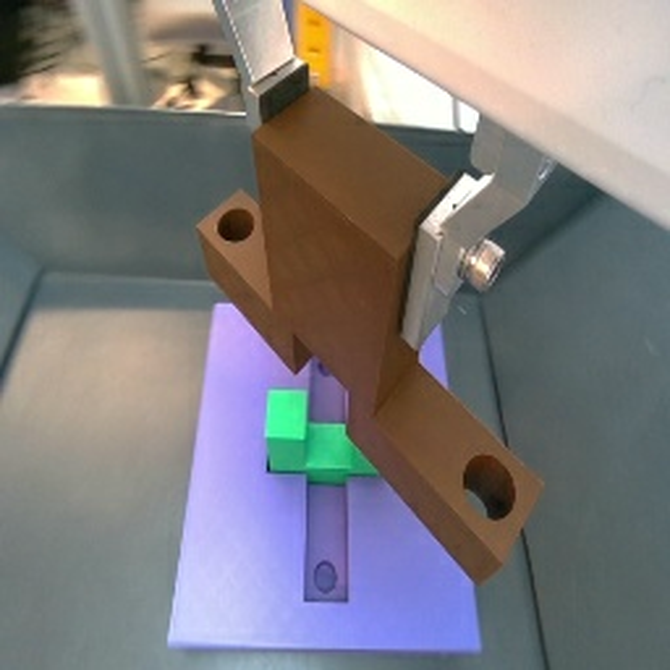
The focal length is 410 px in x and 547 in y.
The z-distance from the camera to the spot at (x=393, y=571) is 0.32 m.
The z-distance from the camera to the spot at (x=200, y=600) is 0.30 m.
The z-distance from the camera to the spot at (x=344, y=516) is 0.35 m.
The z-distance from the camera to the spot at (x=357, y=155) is 0.12 m.
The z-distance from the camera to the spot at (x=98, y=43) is 0.39 m.
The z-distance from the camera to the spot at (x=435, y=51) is 0.07 m.
